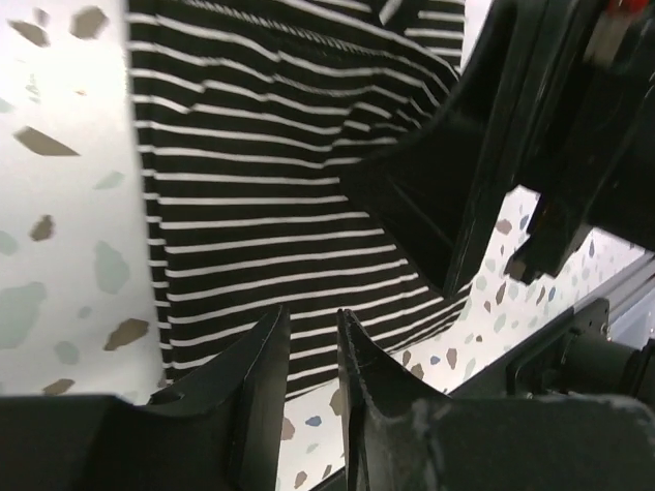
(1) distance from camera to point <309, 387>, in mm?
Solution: 236
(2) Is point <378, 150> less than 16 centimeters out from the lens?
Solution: No
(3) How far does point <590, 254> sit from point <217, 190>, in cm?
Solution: 42.9
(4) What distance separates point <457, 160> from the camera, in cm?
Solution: 13.5
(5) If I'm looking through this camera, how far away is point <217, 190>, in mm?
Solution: 182
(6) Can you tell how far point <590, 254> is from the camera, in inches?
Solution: 17.3
